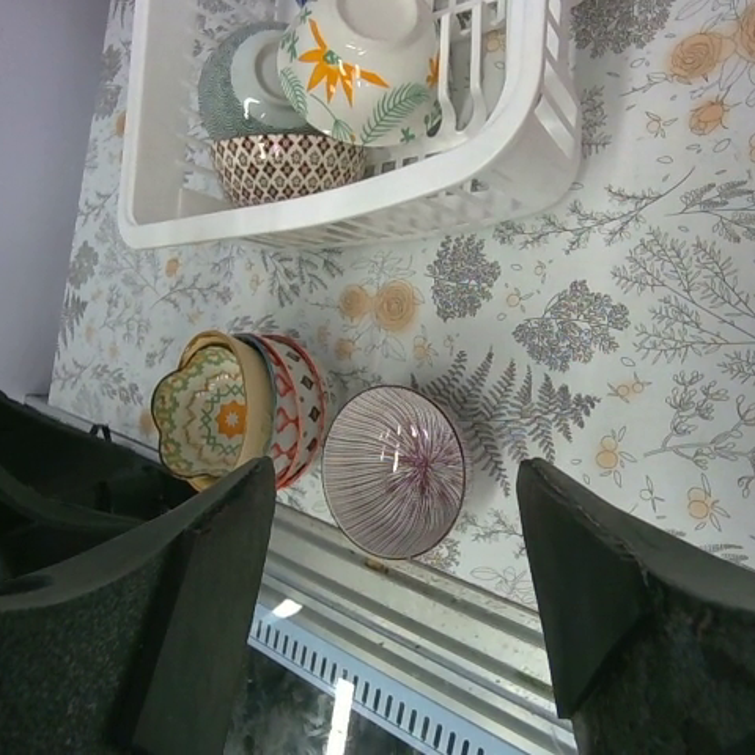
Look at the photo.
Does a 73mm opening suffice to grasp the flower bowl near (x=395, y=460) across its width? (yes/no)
No.

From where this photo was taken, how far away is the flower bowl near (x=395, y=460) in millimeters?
Approximately 451mm.

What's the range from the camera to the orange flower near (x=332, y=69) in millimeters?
Approximately 382mm.

